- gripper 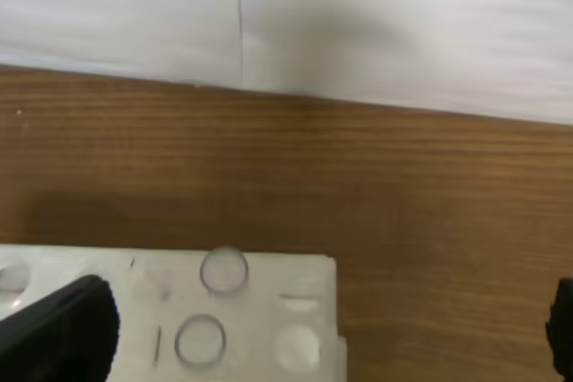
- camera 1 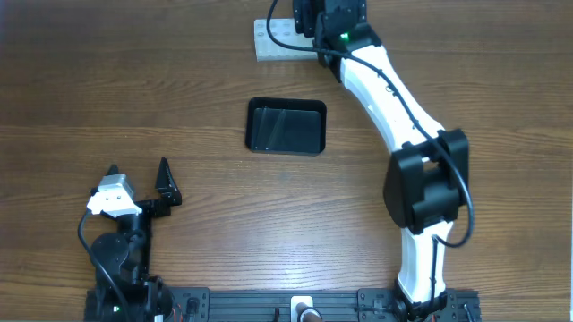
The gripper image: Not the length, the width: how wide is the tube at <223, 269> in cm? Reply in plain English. The width of the tube at <223, 269> is 2.1 cm.
